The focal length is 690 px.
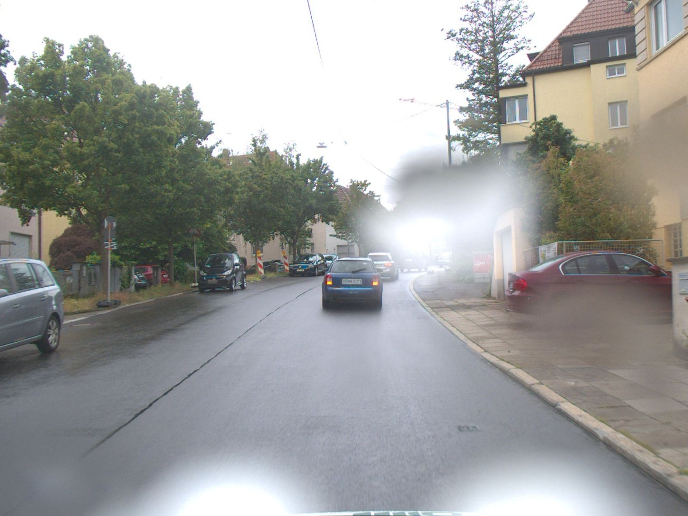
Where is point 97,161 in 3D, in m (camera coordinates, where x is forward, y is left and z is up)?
(21.94, 7.67, 2.86)

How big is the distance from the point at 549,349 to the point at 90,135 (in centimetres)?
1665

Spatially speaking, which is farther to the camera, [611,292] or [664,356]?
[611,292]

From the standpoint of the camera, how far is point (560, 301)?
43.6ft

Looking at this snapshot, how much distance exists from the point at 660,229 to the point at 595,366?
1147 centimetres

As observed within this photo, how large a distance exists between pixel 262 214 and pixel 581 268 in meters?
32.3

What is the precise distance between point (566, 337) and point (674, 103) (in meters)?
9.10

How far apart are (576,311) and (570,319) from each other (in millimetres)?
173

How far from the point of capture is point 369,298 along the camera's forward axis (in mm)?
18918

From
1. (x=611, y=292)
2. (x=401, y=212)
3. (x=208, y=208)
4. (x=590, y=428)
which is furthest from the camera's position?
(x=401, y=212)

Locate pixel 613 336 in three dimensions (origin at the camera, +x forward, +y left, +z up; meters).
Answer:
(11.77, -4.63, -1.29)

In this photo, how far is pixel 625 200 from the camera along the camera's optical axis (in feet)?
55.0

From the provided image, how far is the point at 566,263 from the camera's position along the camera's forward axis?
1343 cm

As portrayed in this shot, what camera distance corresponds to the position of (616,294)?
13.2 metres

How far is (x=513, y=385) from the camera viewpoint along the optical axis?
8.31 meters

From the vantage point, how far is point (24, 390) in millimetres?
8629

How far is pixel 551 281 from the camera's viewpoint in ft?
44.0

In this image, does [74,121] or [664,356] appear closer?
[664,356]

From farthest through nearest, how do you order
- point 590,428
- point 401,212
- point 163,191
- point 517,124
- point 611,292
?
point 401,212 > point 517,124 > point 163,191 > point 611,292 > point 590,428

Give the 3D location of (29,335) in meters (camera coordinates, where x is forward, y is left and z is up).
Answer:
(11.37, 5.04, -1.18)

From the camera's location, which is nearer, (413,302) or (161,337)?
(161,337)

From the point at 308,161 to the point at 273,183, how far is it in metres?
11.9

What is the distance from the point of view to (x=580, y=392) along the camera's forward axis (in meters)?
7.26
